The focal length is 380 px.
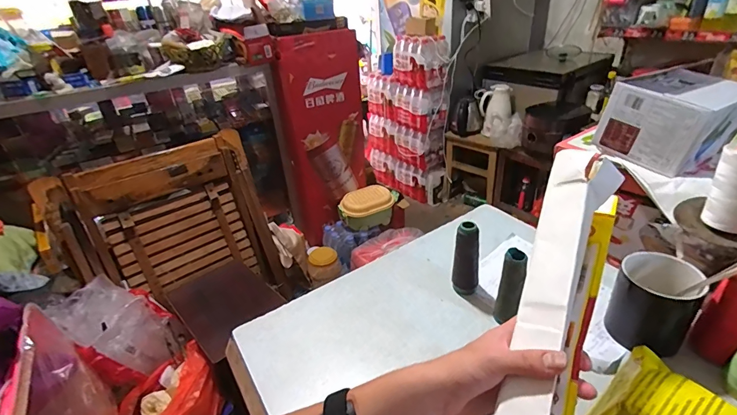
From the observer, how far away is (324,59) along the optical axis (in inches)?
57.11

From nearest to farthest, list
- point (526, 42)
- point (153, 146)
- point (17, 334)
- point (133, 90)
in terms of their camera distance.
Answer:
1. point (17, 334)
2. point (133, 90)
3. point (153, 146)
4. point (526, 42)

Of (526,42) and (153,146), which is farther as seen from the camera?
(526,42)

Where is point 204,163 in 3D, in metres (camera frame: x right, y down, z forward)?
(-0.559, -0.151, 1.298)

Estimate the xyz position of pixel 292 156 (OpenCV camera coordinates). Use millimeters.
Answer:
(-332, -224, 1663)

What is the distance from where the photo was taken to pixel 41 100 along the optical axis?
4.507 feet

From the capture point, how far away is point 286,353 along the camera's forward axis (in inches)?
19.82

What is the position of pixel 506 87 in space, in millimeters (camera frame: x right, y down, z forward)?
(711, -617, 1956)

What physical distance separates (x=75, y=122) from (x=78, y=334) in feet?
3.564

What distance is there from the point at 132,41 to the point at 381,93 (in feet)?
4.174

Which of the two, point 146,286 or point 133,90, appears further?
point 133,90

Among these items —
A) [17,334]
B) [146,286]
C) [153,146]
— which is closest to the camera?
[17,334]

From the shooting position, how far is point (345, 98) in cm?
151.6

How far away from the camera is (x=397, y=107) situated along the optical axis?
2170mm

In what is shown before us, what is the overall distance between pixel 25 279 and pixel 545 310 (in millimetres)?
1359

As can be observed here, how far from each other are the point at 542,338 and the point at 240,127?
1678 millimetres

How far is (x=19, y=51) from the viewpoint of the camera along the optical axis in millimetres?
1398

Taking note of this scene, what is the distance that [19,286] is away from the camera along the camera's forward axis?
3.531ft

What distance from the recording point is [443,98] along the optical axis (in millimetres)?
2048

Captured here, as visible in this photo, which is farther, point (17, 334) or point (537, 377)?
point (17, 334)

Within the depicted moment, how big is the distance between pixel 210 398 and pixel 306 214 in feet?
3.070

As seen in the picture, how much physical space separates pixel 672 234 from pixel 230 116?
5.753 feet

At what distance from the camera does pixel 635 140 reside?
0.766m
